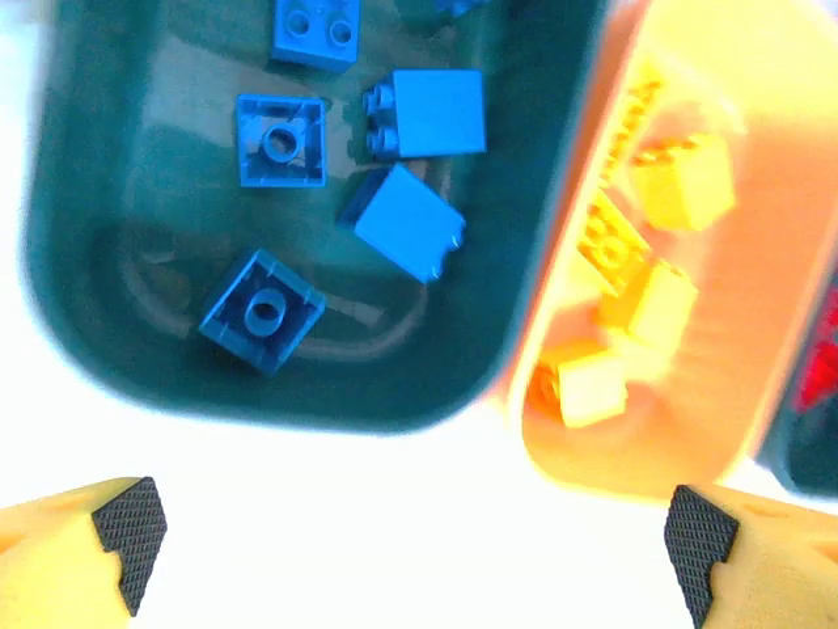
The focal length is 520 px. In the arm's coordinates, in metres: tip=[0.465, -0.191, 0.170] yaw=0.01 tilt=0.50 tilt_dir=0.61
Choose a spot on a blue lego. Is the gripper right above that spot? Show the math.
Blue lego: pixel (263, 308)
Spot straight below the gripper: (292, 360)
Gap right in the picture ≈ -0.009 m
Gap up in the picture ≈ 0.019 m
Picture right, in the arm's axes = (cos(yaw), sin(yaw)) = (cos(0.01), sin(0.01)) = (1.000, 0.010)
Picture up, in the arm's axes = (-sin(yaw), cos(yaw)) = (-0.010, 1.000)
Move = gap right · picture right + gap up · picture up = -0.009 · (1.000, 0.010) + 0.019 · (-0.010, 1.000) = (-0.009, 0.019) m
New position = tip + move = (0.465, -0.191) + (-0.009, 0.019) = (0.456, -0.172) m
Distance to move = √((-0.009)² + 0.019²) = 0.021 m
Lined up (within 0.02 m)? 0.021 ≥ 0.02, so no
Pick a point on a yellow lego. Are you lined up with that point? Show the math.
Yellow lego: pixel (682, 177)
Spot straight below the gripper: (292, 360)
Gap right in the picture ≈ 0.198 m
Gap up in the picture ≈ 0.074 m
Picture right, in the arm's axes = (cos(yaw), sin(yaw)) = (cos(0.01), sin(0.01)) = (1.000, 0.010)
Picture up, in the arm's axes = (-sin(yaw), cos(yaw)) = (-0.010, 1.000)
Move = gap right · picture right + gap up · picture up = 0.198 · (1.000, 0.010) + 0.074 · (-0.010, 1.000) = (0.197, 0.076) m
New position = tip + move = (0.465, -0.191) + (0.197, 0.076) = (0.662, -0.115) m
Distance to move = √(0.197² + 0.076²) = 0.211 m
Lined up (within 0.02 m)? 0.211 ≥ 0.02, so no
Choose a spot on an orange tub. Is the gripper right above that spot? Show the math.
Orange tub: pixel (740, 72)
Spot straight below the gripper: (292, 360)
Gap right in the picture ≈ 0.244 m
Gap up in the picture ≈ 0.132 m
Picture right, in the arm's axes = (cos(yaw), sin(yaw)) = (cos(0.01), sin(0.01)) = (1.000, 0.010)
Picture up, in the arm's axes = (-sin(yaw), cos(yaw)) = (-0.010, 1.000)
Move = gap right · picture right + gap up · picture up = 0.244 · (1.000, 0.010) + 0.132 · (-0.010, 1.000) = (0.243, 0.134) m
New position = tip + move = (0.465, -0.191) + (0.243, 0.134) = (0.708, -0.057) m
Distance to move = √(0.243² + 0.134²) = 0.277 m
Lined up (within 0.02 m)? 0.277 ≥ 0.02, so no
